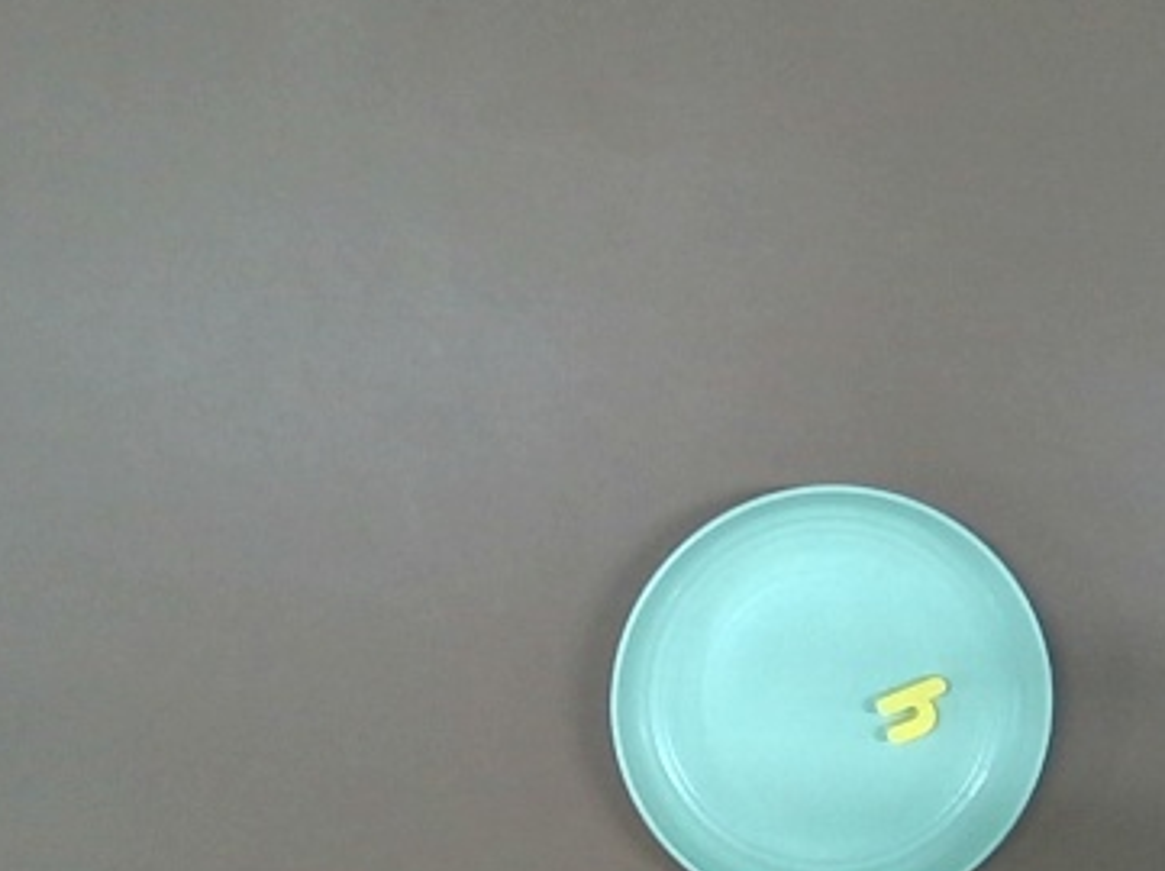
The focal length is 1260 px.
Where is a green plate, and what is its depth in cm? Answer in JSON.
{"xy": [766, 759], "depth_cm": 58.9}
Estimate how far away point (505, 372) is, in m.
0.57
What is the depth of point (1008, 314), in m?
0.58
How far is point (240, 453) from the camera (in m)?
0.58
